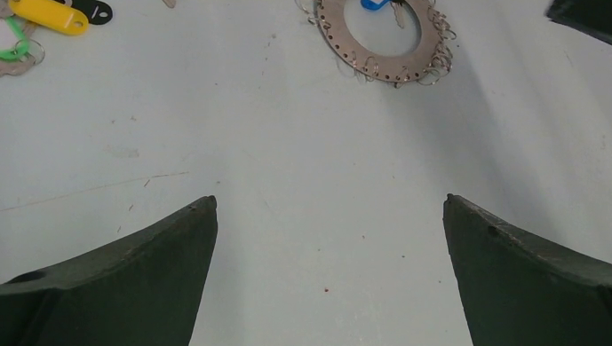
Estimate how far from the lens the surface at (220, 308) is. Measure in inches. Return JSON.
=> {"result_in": 10.1}
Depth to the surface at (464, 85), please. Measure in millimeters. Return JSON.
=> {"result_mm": 383}
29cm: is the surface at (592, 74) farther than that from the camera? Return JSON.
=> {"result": true}
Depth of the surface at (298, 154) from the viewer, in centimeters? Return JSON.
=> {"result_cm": 30.9}
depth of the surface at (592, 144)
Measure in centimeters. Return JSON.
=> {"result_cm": 40.5}
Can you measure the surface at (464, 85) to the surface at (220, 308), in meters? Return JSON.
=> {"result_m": 0.310}
